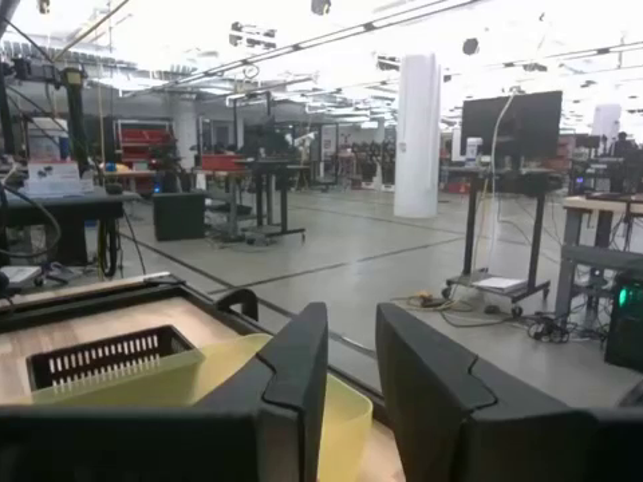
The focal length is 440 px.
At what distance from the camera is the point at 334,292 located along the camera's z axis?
11.149 ft

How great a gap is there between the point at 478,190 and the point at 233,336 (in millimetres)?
2855

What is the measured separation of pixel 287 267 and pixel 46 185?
2892mm

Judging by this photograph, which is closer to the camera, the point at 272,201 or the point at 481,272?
the point at 481,272

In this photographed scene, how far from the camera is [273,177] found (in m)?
5.228

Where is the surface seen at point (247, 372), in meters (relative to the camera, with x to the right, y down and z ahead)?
(-0.012, 0.021, 0.068)

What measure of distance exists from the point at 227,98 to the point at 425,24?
242.4 centimetres

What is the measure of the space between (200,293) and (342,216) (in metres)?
4.813

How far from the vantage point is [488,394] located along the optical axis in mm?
63

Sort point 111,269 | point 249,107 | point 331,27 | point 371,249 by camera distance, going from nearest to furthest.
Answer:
point 111,269, point 371,249, point 331,27, point 249,107

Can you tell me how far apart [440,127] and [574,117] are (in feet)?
4.324

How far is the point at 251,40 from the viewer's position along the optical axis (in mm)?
5055

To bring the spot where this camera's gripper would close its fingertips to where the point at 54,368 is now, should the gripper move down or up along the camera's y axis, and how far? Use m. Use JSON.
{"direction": "down", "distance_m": 0.117}

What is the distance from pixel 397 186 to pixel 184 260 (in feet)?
8.457

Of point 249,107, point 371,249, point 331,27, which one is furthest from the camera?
point 249,107

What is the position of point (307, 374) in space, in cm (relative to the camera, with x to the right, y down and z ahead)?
(-0.2, 2.1, 6.8)

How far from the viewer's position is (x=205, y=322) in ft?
2.229

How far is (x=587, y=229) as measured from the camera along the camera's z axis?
2916 mm

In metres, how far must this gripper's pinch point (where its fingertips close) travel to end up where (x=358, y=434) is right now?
0.259

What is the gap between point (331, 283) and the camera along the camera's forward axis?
3.608m

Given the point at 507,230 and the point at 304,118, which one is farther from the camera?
the point at 304,118

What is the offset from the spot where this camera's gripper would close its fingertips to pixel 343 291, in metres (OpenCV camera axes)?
(0.164, 0.376, 3.325)

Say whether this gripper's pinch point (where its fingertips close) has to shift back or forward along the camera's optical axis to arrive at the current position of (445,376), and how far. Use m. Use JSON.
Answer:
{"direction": "back", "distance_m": 0.041}

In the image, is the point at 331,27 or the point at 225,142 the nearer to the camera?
the point at 331,27

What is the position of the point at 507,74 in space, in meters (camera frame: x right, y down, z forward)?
(1.949, -1.753, 4.613)

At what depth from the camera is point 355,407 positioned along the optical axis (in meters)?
0.370

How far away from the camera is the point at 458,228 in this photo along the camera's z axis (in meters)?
4.979
